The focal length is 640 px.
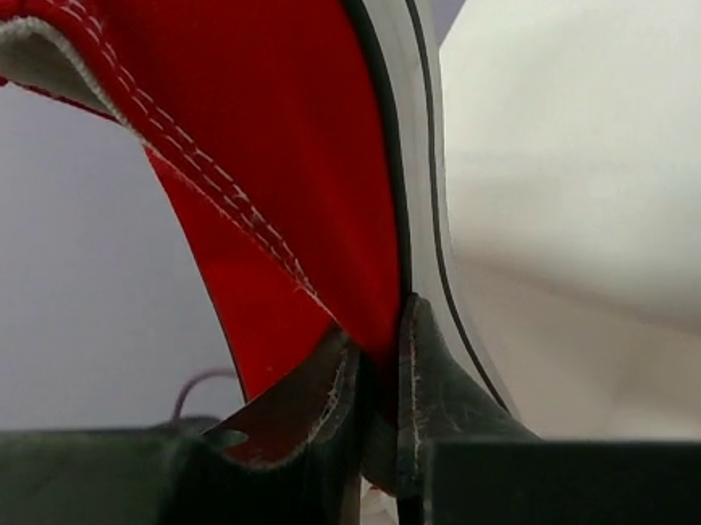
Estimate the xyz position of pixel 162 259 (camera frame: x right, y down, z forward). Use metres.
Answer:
(-0.180, -0.004, 0.637)

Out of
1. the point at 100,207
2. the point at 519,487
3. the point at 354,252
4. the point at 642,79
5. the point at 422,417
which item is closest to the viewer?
the point at 519,487

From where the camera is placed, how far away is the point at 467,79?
0.859 ft

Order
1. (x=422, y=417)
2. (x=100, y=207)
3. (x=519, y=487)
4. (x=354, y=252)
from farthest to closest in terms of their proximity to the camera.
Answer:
1. (x=100, y=207)
2. (x=354, y=252)
3. (x=422, y=417)
4. (x=519, y=487)

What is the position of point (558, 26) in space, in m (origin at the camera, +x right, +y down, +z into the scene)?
(0.075, -0.085, 0.221)

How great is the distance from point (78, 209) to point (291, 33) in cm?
56.4

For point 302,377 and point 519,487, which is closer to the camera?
point 519,487

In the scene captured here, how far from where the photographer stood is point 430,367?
99 millimetres

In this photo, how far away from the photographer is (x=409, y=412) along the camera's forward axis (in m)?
0.083

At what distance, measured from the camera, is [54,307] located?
2.036 feet

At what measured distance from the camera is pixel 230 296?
153 millimetres

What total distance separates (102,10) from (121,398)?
2.032ft

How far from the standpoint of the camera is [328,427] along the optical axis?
0.254ft

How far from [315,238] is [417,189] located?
0.091ft

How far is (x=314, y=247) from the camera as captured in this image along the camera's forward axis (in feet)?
0.359

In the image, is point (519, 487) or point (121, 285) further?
point (121, 285)

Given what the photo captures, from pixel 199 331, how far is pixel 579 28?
20.82 inches

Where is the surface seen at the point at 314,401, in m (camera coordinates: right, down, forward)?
(-0.005, 0.019, 0.088)

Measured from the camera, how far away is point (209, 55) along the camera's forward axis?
0.310ft

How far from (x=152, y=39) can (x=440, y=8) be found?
679 millimetres

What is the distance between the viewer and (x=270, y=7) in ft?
0.321

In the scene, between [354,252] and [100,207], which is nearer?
[354,252]
